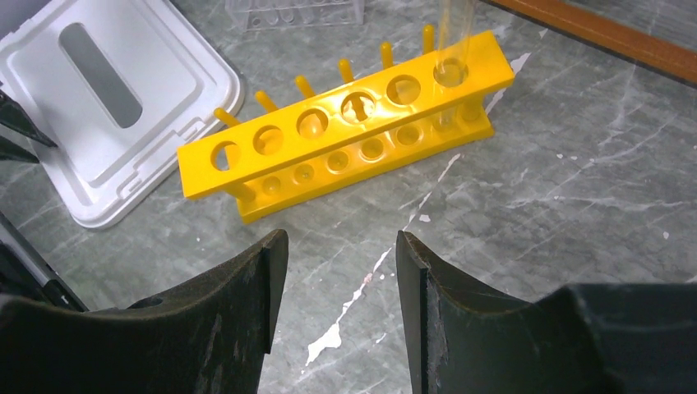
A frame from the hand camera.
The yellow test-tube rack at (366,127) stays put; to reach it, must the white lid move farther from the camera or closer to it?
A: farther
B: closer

B: closer

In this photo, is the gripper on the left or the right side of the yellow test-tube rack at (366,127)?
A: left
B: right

A: left

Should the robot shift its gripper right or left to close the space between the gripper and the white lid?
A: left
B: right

A: left

